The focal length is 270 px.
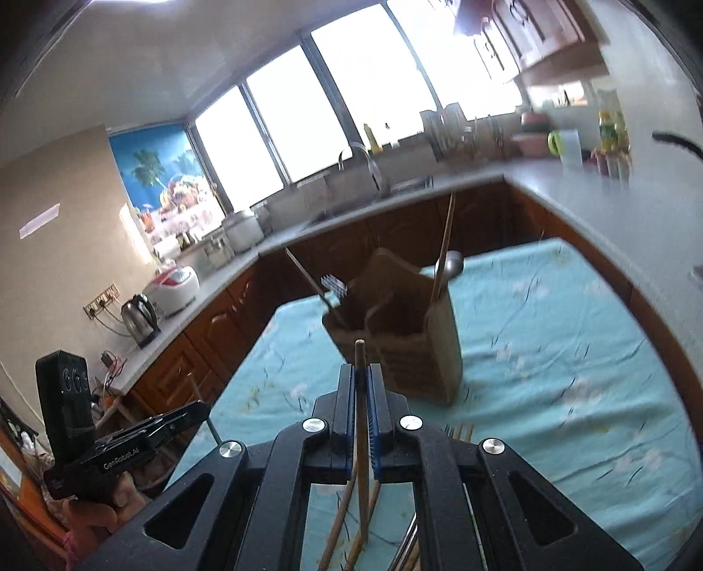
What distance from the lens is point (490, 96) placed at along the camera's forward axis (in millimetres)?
1269

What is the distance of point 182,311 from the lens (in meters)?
1.166

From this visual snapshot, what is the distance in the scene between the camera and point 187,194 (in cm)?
181.8

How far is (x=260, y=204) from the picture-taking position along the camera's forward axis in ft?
6.606

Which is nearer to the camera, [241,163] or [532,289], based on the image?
[532,289]

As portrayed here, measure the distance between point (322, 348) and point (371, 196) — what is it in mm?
1331

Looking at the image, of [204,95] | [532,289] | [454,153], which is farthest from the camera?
[204,95]

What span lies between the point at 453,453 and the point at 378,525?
0.239m

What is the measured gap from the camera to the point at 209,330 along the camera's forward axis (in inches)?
45.50

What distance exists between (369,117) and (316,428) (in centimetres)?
202.3

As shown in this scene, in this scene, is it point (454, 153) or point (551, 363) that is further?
point (454, 153)

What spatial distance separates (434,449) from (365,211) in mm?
1317

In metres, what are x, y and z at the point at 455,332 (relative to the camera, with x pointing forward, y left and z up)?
(0.305, -0.116, -0.036)

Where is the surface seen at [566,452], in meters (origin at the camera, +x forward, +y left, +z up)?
(0.182, -0.213, -0.154)

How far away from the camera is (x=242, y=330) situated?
4.444 feet

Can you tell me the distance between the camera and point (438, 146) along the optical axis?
1.301m

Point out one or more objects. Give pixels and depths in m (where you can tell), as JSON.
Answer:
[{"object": "holder", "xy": [409, 342], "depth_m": 0.277}, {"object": "wooden chopstick", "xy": [360, 364]}]

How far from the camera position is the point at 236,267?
4.856 ft
